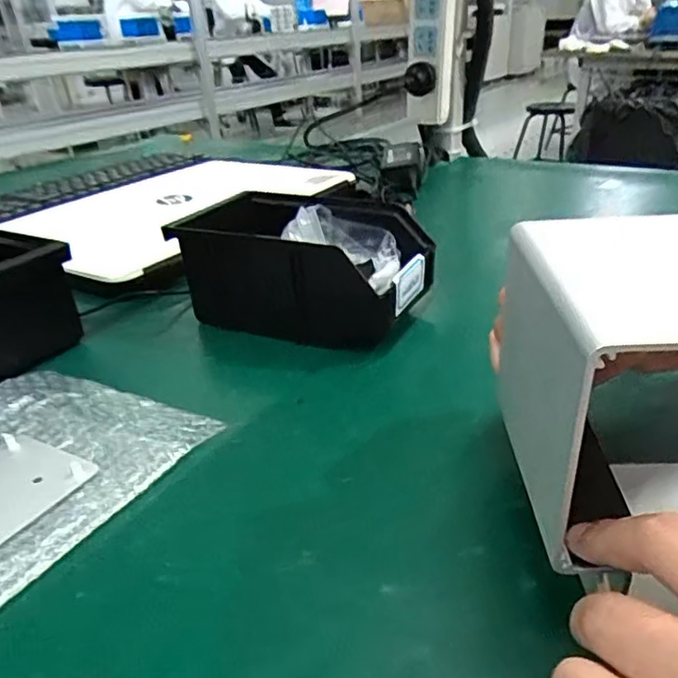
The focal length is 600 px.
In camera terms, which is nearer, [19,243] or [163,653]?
[163,653]

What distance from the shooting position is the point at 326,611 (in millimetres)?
232

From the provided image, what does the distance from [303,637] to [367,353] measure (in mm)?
220

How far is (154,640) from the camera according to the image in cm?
22.7

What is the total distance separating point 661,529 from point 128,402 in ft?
1.003

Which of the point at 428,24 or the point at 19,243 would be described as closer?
the point at 19,243

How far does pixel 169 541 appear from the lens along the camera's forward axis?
26.9cm

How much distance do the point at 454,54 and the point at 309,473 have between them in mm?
719

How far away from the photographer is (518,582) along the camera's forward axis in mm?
236

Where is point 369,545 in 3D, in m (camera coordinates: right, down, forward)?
(0.014, 0.094, 0.263)

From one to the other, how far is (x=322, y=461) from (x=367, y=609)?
99mm

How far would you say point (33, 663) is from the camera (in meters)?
0.220

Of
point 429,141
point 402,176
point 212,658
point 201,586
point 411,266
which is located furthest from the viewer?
point 429,141

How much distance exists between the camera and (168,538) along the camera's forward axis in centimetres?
27.0

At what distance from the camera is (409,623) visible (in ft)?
0.732

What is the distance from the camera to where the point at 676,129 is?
2208 millimetres

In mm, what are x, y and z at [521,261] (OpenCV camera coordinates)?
(75, -31, 248)

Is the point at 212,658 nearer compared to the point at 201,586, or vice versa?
the point at 212,658

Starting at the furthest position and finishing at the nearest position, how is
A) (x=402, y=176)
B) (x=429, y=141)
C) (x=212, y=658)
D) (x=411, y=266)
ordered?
(x=429, y=141)
(x=402, y=176)
(x=411, y=266)
(x=212, y=658)

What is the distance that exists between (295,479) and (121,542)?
0.088 m

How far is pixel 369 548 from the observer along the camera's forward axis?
26.1cm

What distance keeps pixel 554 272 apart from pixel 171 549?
207 mm

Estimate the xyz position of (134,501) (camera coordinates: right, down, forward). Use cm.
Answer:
(-10.0, 8.1, 29.0)
